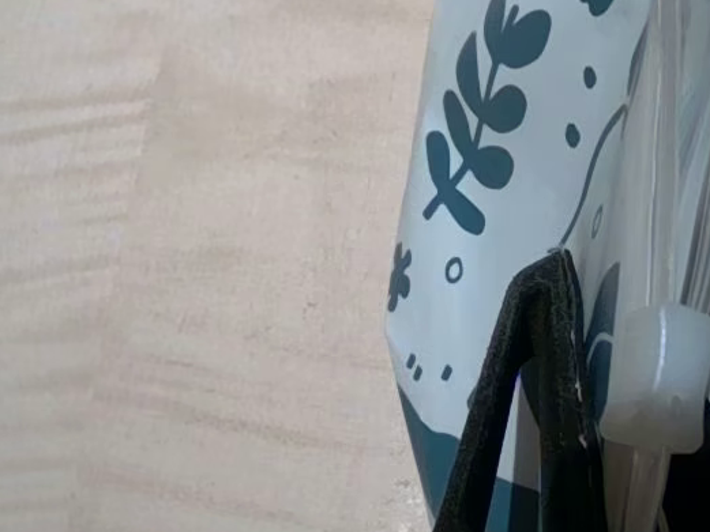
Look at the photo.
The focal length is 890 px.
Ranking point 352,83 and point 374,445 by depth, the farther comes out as point 352,83.
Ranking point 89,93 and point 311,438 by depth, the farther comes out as point 89,93.
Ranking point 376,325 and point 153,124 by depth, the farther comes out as point 153,124.
